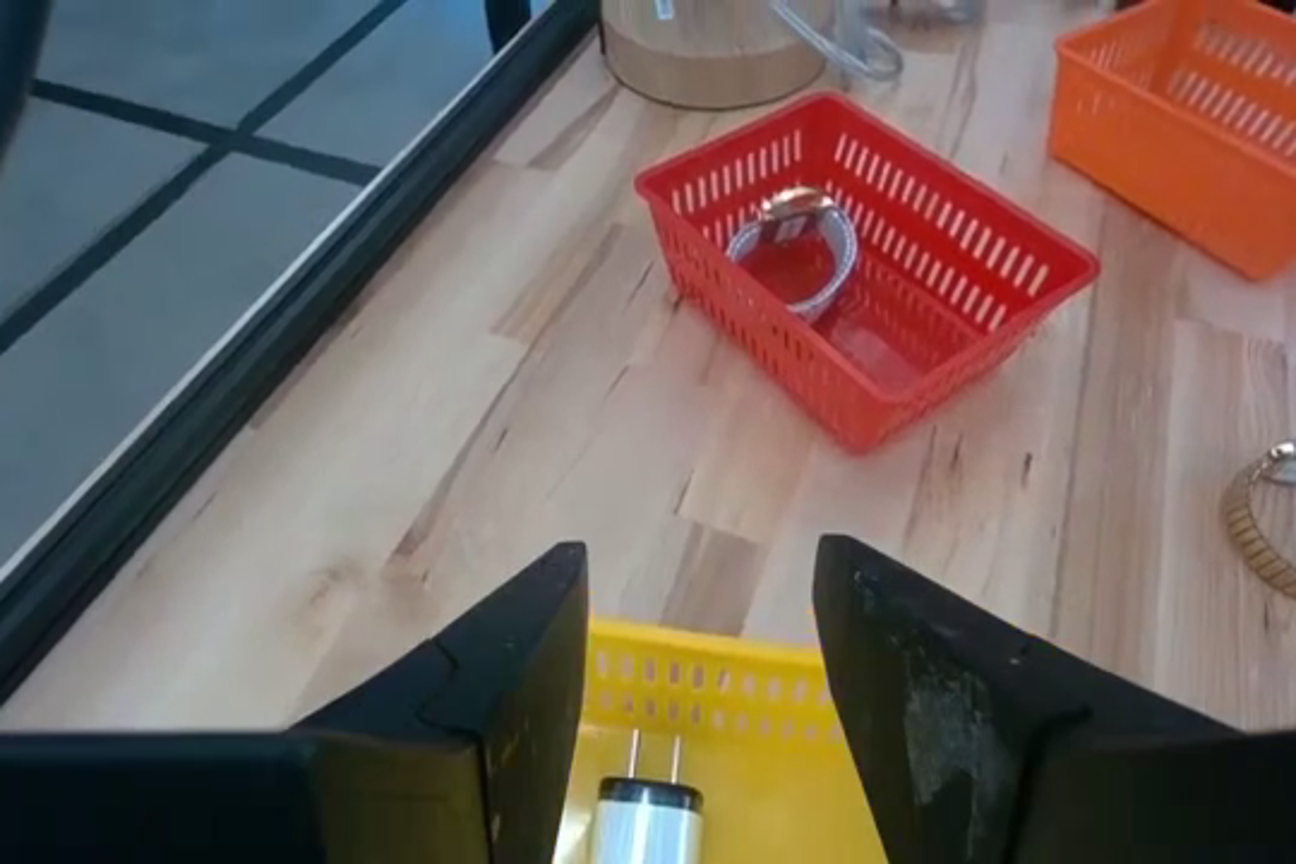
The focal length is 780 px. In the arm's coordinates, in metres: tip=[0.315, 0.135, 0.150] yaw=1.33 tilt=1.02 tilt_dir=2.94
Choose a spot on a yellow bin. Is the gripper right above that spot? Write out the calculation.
Yellow bin: at (721, 692)
Where the gripper would land: (711, 828)
Offset right in the picture ≈ 0.004 m
Offset up in the picture ≈ 0.029 m
Picture right, in the arm's axes = (cos(yaw), sin(yaw)) = (cos(1.33), sin(1.33)) = (0.238, 0.971)
Picture up, in the arm's axes = (-sin(yaw), cos(yaw)) = (-0.971, 0.238)
Move = offset right × picture right + offset up × picture up = 0.004 × (0.238, 0.971) + 0.029 × (-0.971, 0.238) = (-0.027, 0.011) m
Target = tip + move = (0.315, 0.135) + (-0.027, 0.011) = (0.288, 0.146) m
Distance to move = √((-0.027)² + 0.011²) = 0.029 m
Lined up (within 0.02 m)? 0.029 ≥ 0.02, so no
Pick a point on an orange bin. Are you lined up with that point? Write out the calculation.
Orange bin: at (1266, 80)
Where the gripper would land: (711, 828)
Offset right in the picture ≈ 0.291 m
Offset up in the picture ≈ 0.323 m
Picture right, in the arm's axes = (cos(yaw), sin(yaw)) = (cos(1.33), sin(1.33)) = (0.238, 0.971)
Picture up, in the arm's axes = (-sin(yaw), cos(yaw)) = (-0.971, 0.238)
Move = offset right × picture right + offset up × picture up = 0.291 × (0.238, 0.971) + 0.323 × (-0.971, 0.238) = (-0.244, 0.359) m
Target = tip + move = (0.315, 0.135) + (-0.244, 0.359) = (0.071, 0.494) m
Distance to move = √((-0.244)² + 0.359²) = 0.434 m
Lined up (within 0.02 m)? 0.434 ≥ 0.02, so no
